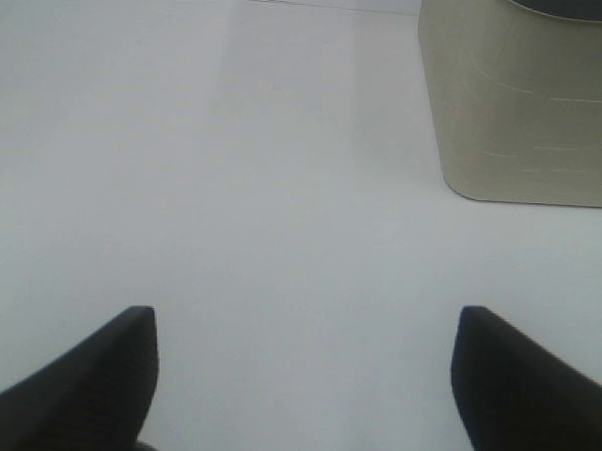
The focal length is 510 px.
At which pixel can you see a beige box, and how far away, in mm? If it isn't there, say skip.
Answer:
(530, 108), 373 millimeters
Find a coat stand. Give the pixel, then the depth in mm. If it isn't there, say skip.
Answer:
skip
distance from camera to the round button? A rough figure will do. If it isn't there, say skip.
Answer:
skip
